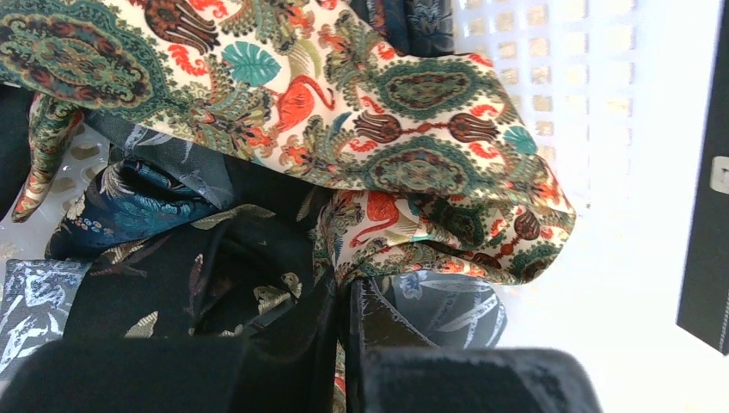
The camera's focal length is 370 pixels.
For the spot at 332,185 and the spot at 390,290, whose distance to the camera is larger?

the spot at 390,290

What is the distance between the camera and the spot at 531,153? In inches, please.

5.4 inches

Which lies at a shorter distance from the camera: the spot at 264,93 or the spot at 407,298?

the spot at 264,93

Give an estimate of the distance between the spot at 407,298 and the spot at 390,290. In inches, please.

0.4 inches

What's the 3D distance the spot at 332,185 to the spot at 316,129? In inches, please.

0.8 inches

